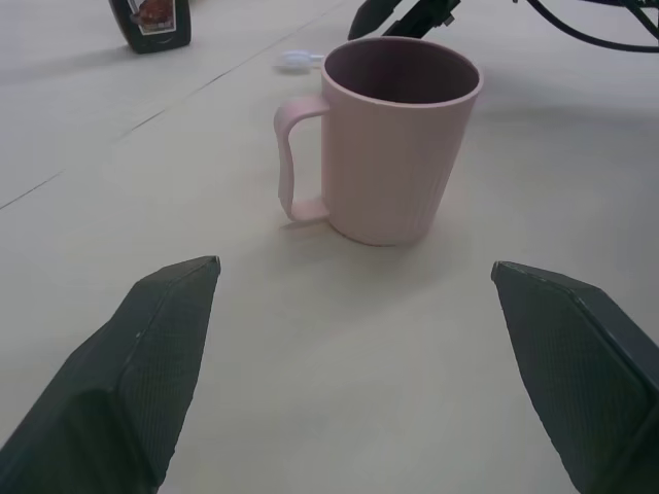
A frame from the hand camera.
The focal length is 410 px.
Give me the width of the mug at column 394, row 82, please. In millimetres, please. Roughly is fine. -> 92 millimeters or so.
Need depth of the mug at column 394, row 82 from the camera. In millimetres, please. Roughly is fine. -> About 234 millimeters from the camera.
